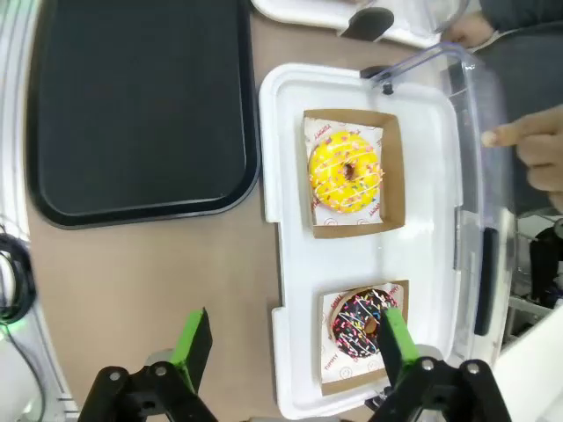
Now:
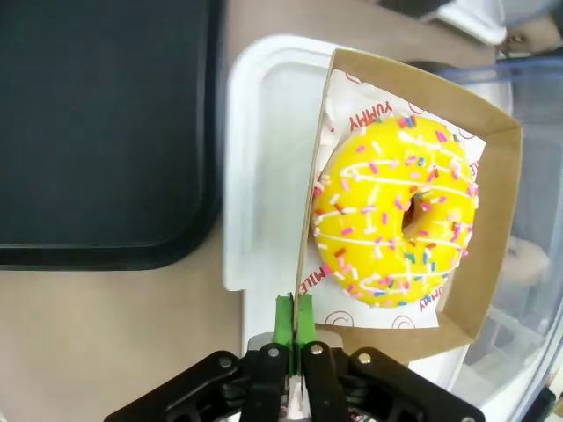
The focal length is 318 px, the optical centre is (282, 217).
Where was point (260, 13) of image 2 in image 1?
[268, 52]
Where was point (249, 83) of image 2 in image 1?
[269, 94]
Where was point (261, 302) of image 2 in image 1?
[291, 237]
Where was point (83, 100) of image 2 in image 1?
[162, 110]
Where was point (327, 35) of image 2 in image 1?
[311, 61]
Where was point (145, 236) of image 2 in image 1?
[210, 195]
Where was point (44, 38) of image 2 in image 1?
[128, 70]
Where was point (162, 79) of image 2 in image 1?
[214, 96]
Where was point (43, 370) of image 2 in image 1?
[121, 318]
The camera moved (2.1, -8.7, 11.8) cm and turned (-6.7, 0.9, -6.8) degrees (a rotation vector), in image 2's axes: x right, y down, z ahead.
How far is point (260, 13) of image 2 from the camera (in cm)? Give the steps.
In image 1: (268, 52)
Lens distortion: too large to triangulate
Estimated depth ≈ 20.2 cm
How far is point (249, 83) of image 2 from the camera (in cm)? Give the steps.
In image 1: (269, 94)
Lens distortion: too large to triangulate
Estimated depth ≈ 19.3 cm
